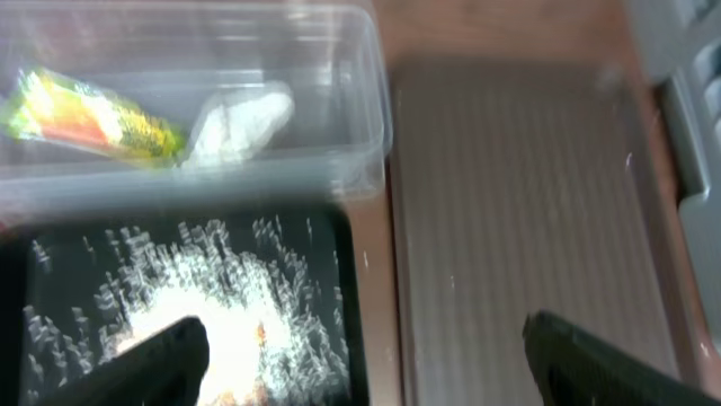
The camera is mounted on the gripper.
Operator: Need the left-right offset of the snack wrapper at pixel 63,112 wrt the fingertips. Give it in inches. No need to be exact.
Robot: Probably 10 inches to the left.
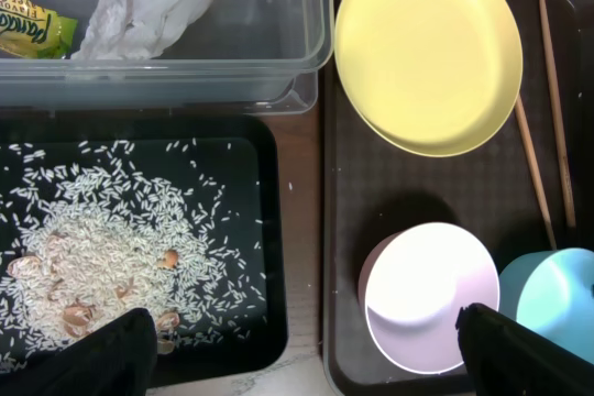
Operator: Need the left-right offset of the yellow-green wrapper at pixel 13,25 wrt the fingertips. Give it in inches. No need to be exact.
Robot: Probably 8 inches to the left.
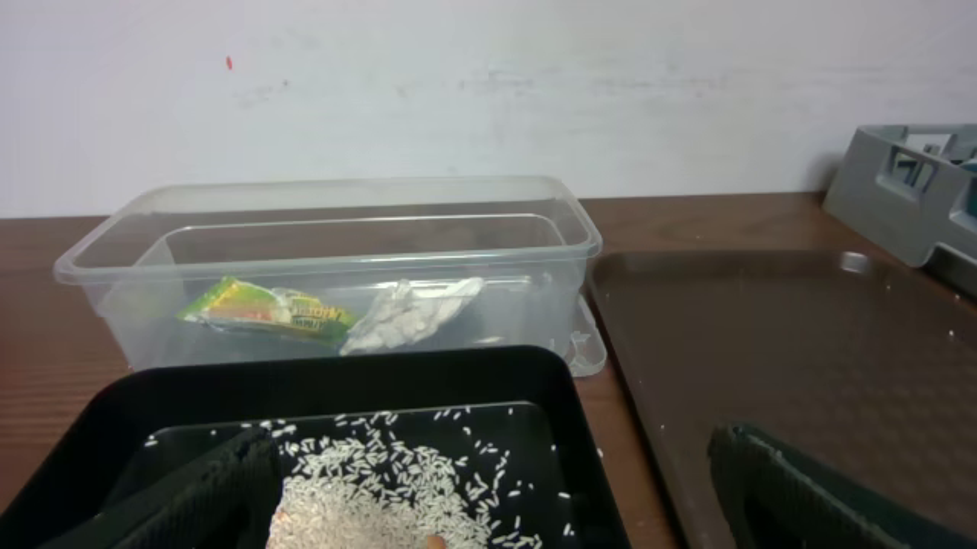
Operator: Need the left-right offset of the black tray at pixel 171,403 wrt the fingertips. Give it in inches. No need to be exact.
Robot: Probably 8 inches to the left.
